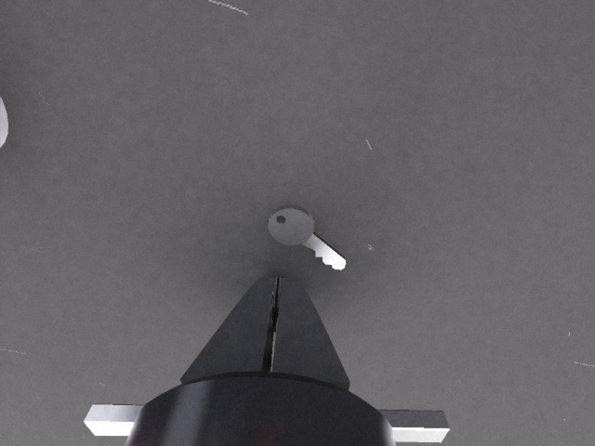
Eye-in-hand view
Order the spot at pixel <164, 309> and the key located at <302, 233> by distance to the camera: which is closest?
the key located at <302, 233>
I'd like to know which is nearer the camera: the spot at pixel <170, 71> or the spot at pixel <47, 319>.
the spot at pixel <170, 71>
what's the real distance the spot at pixel <46, 374> to the key located at <302, 233>
23.3 cm
Say the depth of the spot at pixel <46, 374>.
22.3 cm
how far between the spot at pixel <164, 309> and the spot at pixel <9, 295>
8.6 cm
